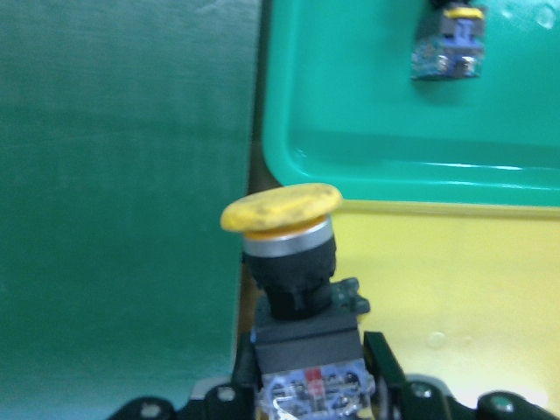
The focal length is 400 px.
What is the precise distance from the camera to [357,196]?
0.256m

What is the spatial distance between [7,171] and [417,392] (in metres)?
0.190

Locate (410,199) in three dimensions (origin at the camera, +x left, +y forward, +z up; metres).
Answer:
(-0.081, 0.261, 0.005)

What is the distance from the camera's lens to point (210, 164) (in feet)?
0.651

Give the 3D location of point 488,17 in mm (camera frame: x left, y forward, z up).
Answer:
(-138, 273, 129)

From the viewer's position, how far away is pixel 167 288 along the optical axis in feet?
0.683

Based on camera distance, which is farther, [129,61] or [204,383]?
[129,61]

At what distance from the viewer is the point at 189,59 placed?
18.6 cm

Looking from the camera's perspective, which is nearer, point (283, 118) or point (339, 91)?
point (283, 118)

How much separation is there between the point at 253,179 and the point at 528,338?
0.271 m

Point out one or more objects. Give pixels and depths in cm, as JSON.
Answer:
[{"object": "yellow-capped button", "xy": [293, 262], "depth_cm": 12.9}]

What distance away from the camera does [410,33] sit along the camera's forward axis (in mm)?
268

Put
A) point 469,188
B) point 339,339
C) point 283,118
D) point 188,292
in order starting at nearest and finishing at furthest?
1. point 339,339
2. point 188,292
3. point 283,118
4. point 469,188

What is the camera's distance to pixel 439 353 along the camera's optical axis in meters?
0.330

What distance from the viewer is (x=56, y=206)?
190 millimetres

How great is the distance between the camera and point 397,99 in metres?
0.276

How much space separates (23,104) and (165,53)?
0.067 metres

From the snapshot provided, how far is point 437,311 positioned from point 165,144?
24.6cm
